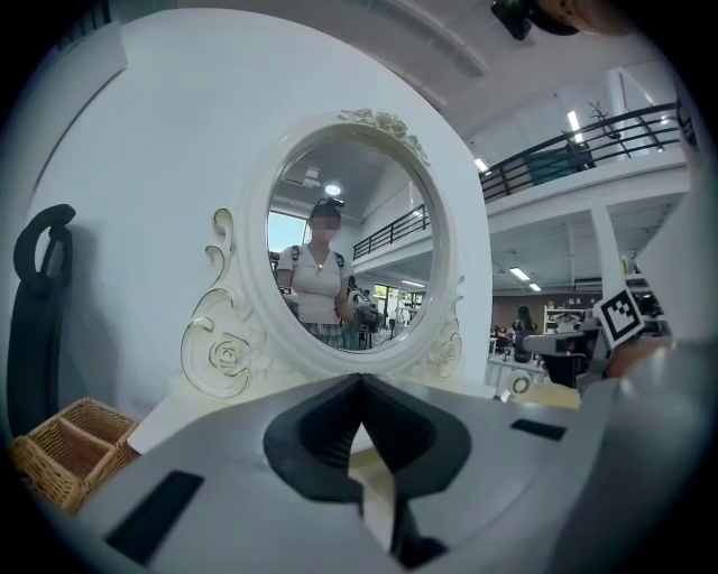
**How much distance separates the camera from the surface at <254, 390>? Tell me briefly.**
233 millimetres.

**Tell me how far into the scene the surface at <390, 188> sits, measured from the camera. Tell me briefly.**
It's 441 millimetres away.

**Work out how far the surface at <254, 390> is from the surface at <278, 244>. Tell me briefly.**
About 261 millimetres apart.

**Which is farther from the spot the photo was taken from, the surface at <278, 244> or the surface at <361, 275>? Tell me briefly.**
Farther: the surface at <361, 275>

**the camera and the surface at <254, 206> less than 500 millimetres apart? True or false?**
true

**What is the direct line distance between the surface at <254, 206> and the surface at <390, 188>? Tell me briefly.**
My estimate is 366 millimetres.

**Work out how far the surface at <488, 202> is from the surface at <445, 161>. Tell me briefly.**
It's about 2850 millimetres.

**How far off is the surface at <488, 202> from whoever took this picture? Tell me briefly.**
Maybe 2374 millimetres.

